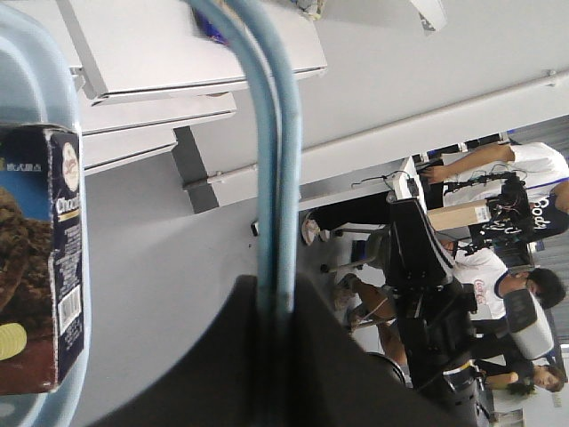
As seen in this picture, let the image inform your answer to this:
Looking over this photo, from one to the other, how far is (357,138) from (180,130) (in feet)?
2.132

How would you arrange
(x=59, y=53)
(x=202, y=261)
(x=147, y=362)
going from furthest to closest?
(x=202, y=261) → (x=147, y=362) → (x=59, y=53)

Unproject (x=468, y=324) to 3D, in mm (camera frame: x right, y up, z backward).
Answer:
(166, -113, -384)

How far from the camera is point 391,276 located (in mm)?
396

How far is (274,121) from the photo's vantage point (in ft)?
0.329

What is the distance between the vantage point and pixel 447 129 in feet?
4.167

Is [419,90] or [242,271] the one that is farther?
[242,271]

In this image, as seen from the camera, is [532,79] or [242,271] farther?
[242,271]

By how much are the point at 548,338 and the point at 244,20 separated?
0.378m

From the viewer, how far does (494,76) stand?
1.191 meters

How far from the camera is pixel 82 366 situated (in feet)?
0.765

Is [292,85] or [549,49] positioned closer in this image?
[292,85]

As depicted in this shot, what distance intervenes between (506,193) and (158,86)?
1.915m

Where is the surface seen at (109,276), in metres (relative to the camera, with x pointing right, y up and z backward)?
(-0.481, -0.238, -1.284)

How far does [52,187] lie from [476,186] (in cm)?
214.0

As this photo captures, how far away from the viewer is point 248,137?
5.007ft

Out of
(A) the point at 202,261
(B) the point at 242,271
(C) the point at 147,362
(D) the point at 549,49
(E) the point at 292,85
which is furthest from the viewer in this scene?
(B) the point at 242,271

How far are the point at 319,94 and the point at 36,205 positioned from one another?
4.023ft

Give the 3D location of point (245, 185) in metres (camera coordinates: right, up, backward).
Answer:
(-0.108, 0.032, -1.591)

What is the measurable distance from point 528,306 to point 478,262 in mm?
2173

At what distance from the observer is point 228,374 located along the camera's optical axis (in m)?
0.073

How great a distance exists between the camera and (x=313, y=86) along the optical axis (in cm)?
135.6

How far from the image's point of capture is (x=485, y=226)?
82.15 inches
